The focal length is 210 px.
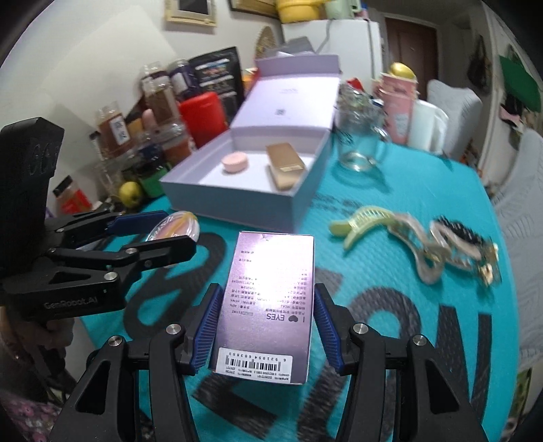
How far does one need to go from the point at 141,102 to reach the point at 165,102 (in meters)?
0.12

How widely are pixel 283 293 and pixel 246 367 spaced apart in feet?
0.14

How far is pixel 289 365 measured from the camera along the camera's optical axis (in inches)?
3.11

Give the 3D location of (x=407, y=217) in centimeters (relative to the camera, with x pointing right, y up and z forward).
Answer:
(15.6, 1.7, 19.7)

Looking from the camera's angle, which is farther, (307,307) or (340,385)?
(340,385)

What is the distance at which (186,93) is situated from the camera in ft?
1.26

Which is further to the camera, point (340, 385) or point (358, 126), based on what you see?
point (358, 126)

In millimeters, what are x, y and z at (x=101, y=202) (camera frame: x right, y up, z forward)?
(-406, 73, 389)

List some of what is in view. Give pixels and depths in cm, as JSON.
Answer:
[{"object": "purple carton", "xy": [267, 305], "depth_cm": 9.8}]

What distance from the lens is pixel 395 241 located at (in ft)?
0.70

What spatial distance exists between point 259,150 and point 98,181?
40.2 centimetres

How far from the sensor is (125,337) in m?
0.17

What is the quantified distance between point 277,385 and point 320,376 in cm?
3.5

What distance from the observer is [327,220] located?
0.25 metres

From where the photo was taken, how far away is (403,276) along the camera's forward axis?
0.596ft

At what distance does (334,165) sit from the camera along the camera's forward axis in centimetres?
34.8

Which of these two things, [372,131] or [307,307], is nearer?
[307,307]

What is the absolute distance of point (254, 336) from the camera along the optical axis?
8.8 centimetres
